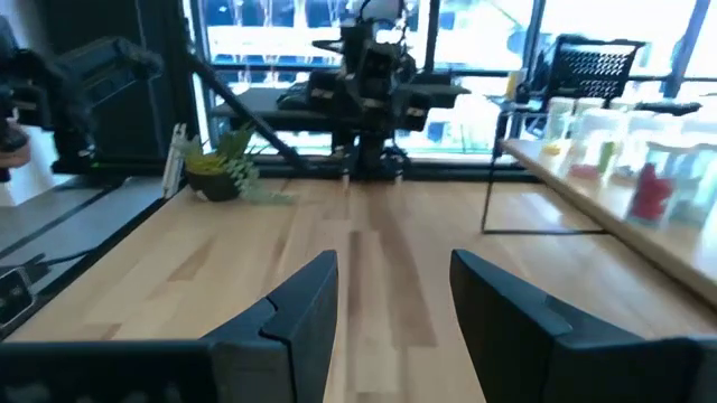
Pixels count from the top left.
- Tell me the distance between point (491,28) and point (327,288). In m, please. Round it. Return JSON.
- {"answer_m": 3.8}
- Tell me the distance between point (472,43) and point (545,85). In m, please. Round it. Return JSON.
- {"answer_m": 1.4}
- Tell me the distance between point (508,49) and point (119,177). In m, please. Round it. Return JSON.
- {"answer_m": 3.5}
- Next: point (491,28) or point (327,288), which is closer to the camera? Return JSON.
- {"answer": "point (327,288)"}
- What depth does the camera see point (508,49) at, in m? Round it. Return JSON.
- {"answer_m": 3.4}
